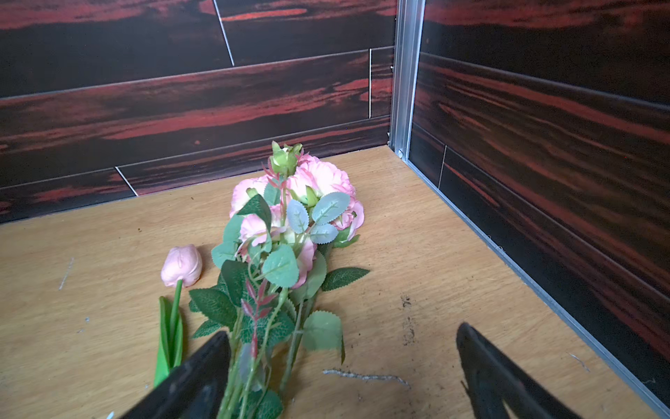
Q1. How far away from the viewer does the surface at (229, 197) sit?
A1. 376 millimeters.

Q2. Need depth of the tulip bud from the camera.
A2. Roughly 244 millimeters.

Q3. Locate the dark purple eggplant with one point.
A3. This image doesn't seem to have a dark purple eggplant in it.

